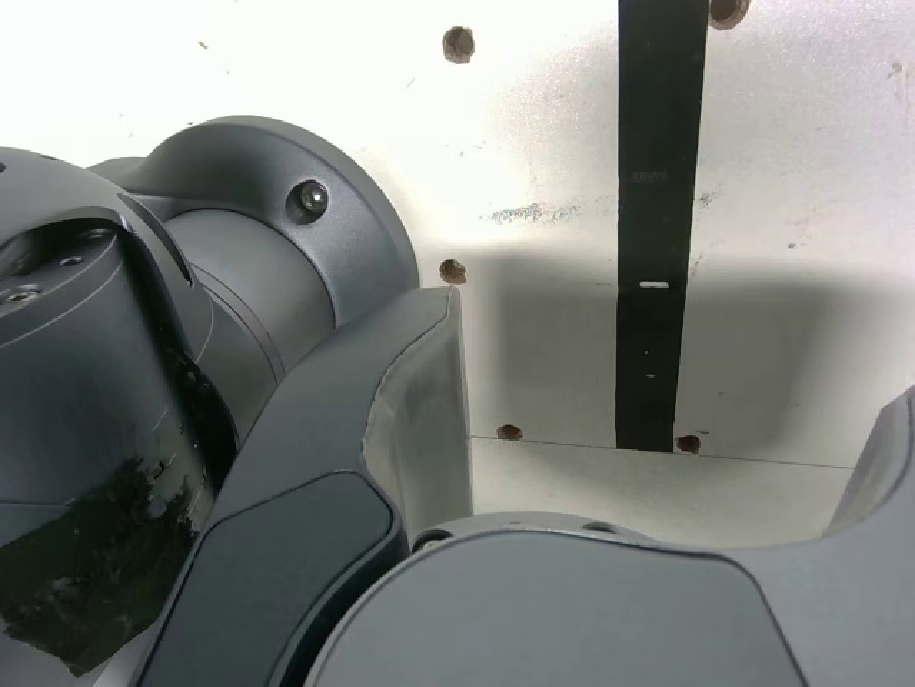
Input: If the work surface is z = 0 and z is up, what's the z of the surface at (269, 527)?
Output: Relative to the work surface, the height of the surface at (269, 527) is 0.12 metres.
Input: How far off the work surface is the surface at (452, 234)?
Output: The surface at (452, 234) is 0.00 metres above the work surface.
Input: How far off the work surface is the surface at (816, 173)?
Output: The surface at (816, 173) is 0.00 metres above the work surface.
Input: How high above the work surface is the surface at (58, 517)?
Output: The surface at (58, 517) is 0.12 metres above the work surface.
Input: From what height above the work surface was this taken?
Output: The camera is 0.16 metres above the work surface.
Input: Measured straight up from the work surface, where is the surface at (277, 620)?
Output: Measured up from the work surface, the surface at (277, 620) is at 0.13 metres.
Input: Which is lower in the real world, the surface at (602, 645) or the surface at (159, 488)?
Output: The one that's lower is the surface at (159, 488).
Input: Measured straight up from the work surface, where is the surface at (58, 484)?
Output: Measured up from the work surface, the surface at (58, 484) is at 0.11 metres.
